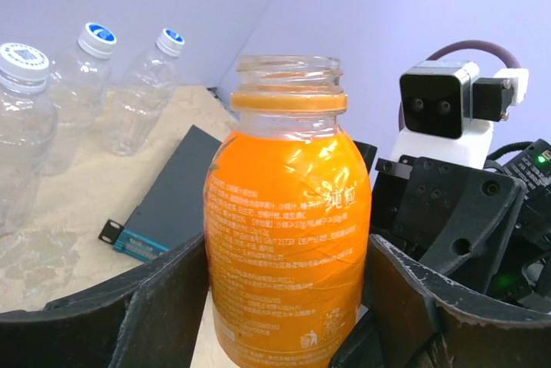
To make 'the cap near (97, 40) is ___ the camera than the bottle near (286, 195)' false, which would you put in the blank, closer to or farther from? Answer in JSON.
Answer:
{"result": "closer to"}
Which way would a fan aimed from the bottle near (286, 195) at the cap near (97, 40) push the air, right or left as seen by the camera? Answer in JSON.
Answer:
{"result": "left"}
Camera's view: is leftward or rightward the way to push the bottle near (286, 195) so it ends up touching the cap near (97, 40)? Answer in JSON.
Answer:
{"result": "leftward"}
